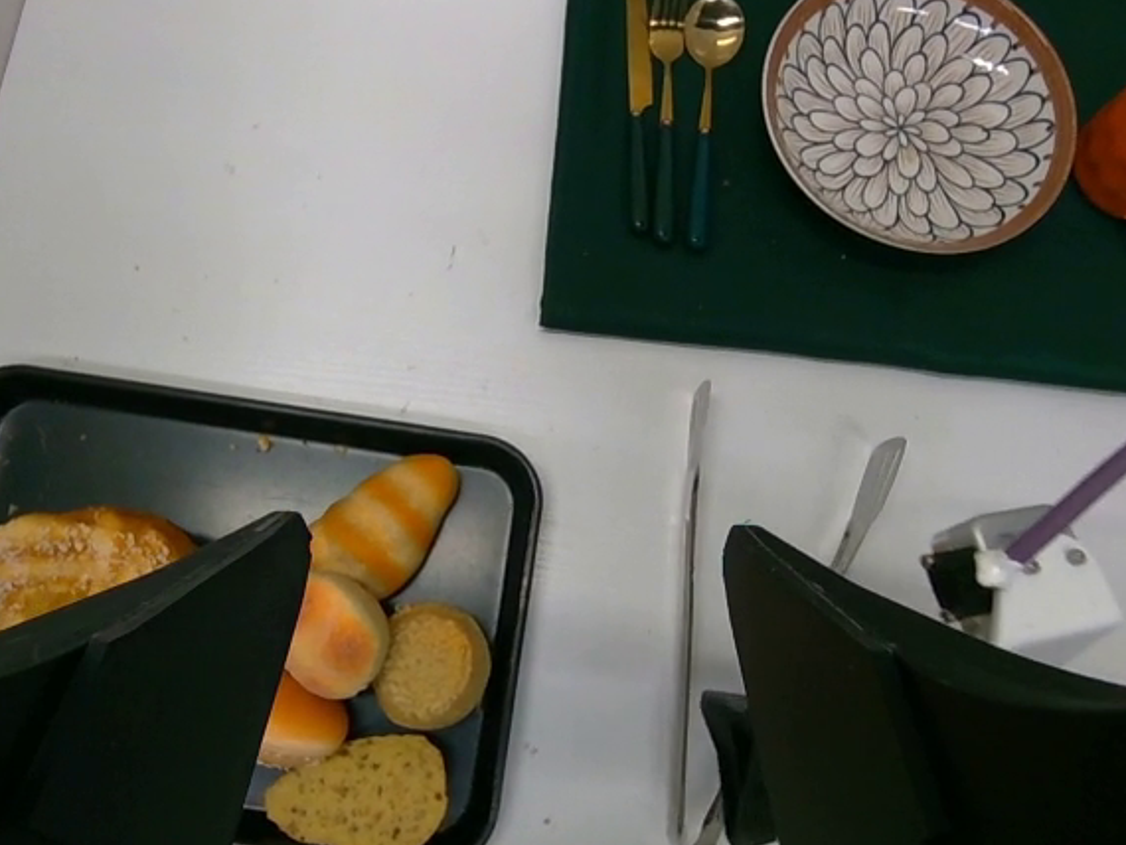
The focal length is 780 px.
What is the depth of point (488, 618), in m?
0.452
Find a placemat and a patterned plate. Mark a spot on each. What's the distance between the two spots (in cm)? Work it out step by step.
Placemat: pixel (1067, 303), depth ≈ 50.0 cm
Patterned plate: pixel (919, 103), depth ≈ 51.6 cm
Difference across the image ≈ 16.3 cm
Depth difference = 51.6 - 50.0 = 1.6 cm
Total distance = sqrt(difference across the image^2 + depth difference^2) = sqrt(16.3^2 + 1.6^2) = 16.4 cm
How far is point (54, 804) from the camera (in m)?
0.076
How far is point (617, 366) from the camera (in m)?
0.484
